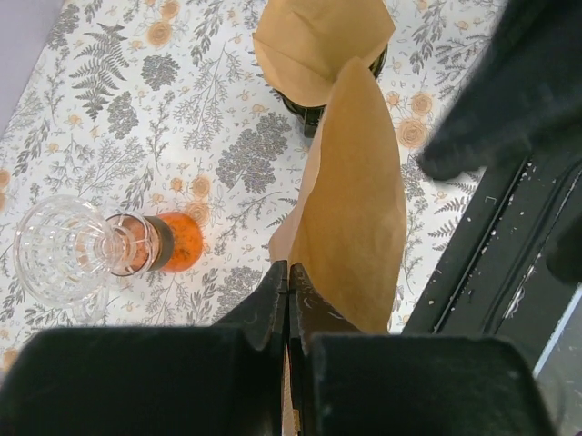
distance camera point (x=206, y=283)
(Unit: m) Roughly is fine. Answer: 0.52m from the camera.
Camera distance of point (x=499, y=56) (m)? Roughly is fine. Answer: Estimated at 0.08m.
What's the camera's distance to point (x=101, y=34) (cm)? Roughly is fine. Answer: It's roughly 56cm from the lens.
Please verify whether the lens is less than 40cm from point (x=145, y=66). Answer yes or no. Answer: No
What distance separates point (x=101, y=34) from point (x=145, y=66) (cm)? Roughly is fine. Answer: Around 10cm, point to point.
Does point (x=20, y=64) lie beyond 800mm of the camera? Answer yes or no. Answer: No
